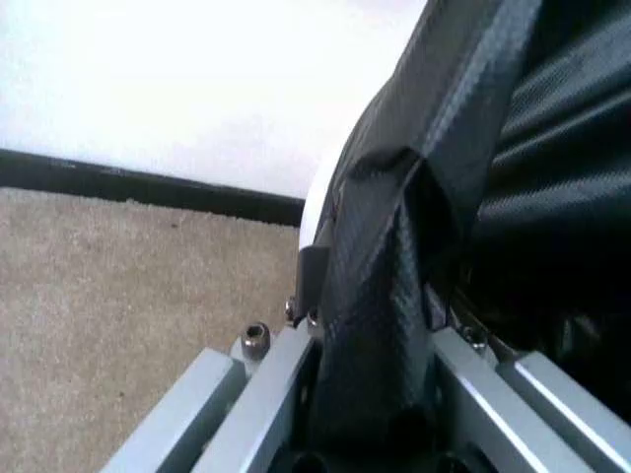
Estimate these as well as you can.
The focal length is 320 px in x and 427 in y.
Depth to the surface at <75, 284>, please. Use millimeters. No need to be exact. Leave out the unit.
442
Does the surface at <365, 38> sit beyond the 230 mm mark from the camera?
yep
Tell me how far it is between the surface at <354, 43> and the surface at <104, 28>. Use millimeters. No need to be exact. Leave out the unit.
309
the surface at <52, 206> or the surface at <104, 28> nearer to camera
surface at <104, 28>
